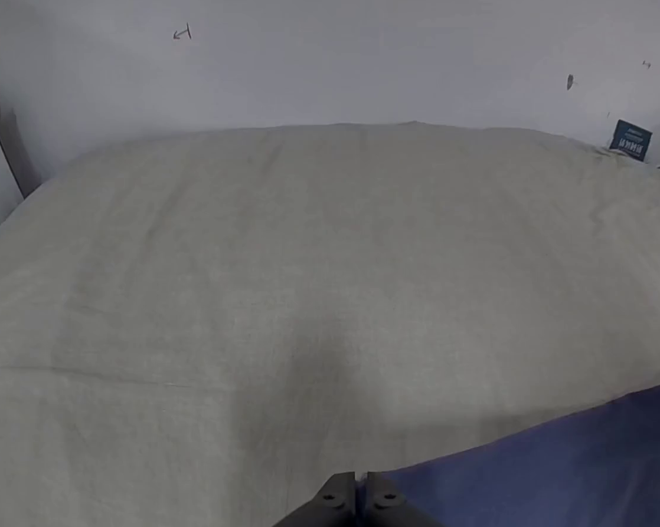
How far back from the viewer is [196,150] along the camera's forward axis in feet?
2.154

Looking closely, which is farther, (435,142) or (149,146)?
(149,146)

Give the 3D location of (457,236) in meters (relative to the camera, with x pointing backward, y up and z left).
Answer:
(-0.379, 0.035, -0.149)

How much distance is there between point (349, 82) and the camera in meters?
0.760

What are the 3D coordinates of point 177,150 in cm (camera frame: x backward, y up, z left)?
(-66.8, 25.5, 32.9)

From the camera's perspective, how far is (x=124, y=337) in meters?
0.276

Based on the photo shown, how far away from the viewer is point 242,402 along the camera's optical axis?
226mm

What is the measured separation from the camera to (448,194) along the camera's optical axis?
46.3 centimetres

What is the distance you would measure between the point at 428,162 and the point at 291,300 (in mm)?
384

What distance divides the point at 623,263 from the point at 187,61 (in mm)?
972

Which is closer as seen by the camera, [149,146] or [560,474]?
[560,474]

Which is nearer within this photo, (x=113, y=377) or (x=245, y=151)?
(x=113, y=377)

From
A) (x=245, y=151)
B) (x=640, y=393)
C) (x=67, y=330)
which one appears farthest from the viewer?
(x=245, y=151)

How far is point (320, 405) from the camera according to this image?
22.4 cm

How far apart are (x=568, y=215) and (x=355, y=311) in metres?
0.389

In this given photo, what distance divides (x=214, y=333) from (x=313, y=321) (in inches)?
3.43

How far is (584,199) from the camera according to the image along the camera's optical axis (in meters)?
0.477

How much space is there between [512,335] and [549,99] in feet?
2.730

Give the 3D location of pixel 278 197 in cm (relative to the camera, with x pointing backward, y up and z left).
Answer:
(-46.0, 9.3, 7.1)

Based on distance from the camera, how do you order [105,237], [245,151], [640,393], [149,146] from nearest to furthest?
[640,393]
[105,237]
[245,151]
[149,146]

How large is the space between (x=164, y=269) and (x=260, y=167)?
26.7cm

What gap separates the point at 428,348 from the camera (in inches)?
10.18

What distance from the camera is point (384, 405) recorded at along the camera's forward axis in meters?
0.222
